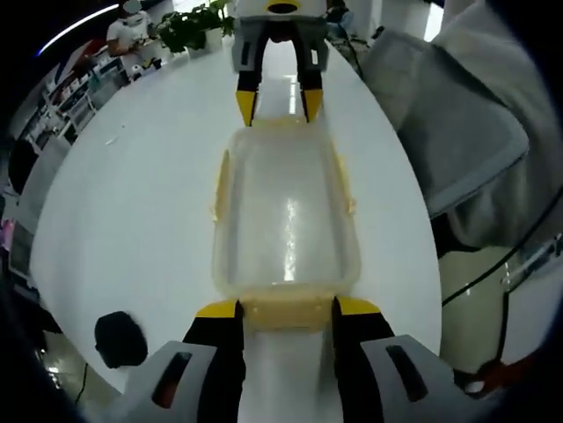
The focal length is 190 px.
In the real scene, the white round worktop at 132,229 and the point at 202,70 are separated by 50.5cm, point to point.
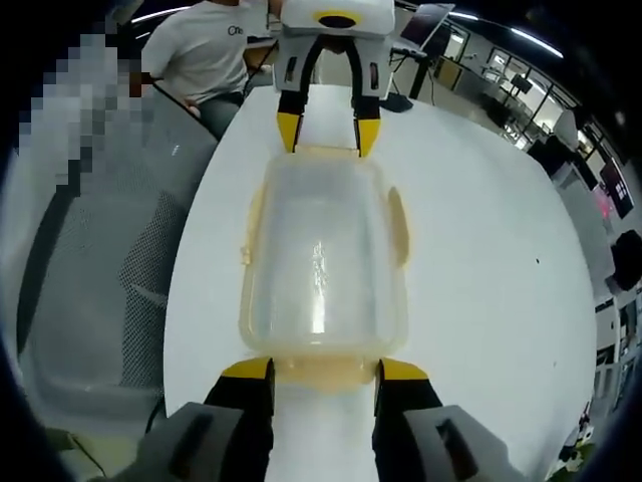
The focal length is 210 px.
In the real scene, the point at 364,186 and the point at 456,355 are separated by 22.4cm, point to point.
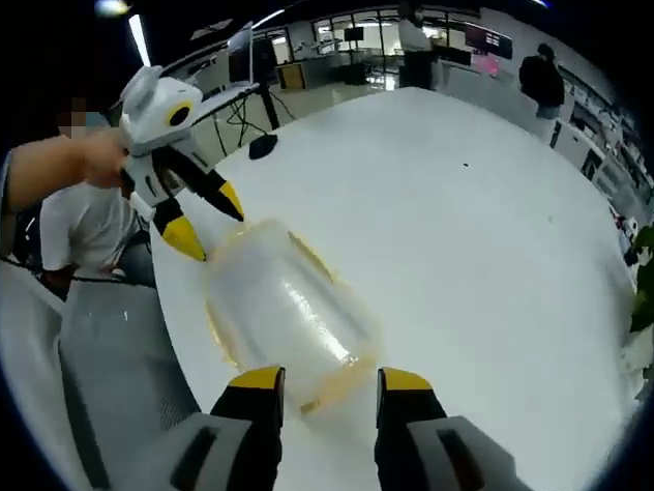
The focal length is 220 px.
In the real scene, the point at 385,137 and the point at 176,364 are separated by 59.7cm, point to point.
